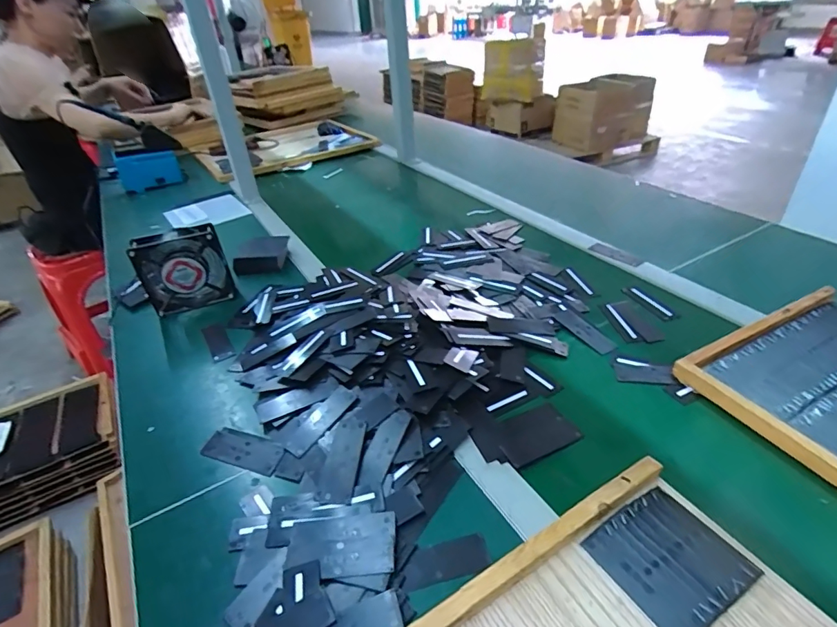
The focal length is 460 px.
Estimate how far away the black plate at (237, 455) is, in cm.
50.8
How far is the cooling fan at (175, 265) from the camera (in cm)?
72.0
